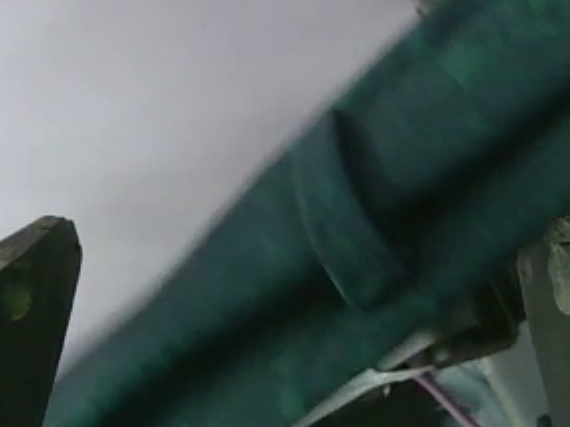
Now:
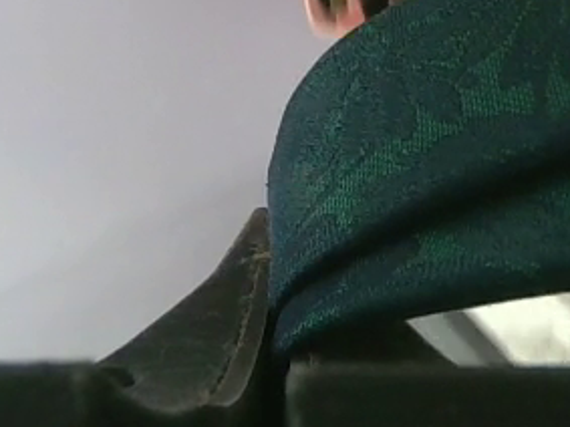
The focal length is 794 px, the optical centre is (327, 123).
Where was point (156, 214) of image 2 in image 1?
out of view
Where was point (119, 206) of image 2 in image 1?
out of view
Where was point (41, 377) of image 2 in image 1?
on the gripper
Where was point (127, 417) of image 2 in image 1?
on the gripper
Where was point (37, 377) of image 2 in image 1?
on the gripper
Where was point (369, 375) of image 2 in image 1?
on the gripper
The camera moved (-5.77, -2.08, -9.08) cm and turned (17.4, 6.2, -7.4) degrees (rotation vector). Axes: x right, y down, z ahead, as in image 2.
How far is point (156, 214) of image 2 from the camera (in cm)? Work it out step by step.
Same point in image 1: out of view, so can't triangulate
Depth ~ 72.2 cm
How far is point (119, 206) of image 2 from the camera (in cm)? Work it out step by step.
Same point in image 1: out of view, so can't triangulate
Depth ~ 70.9 cm
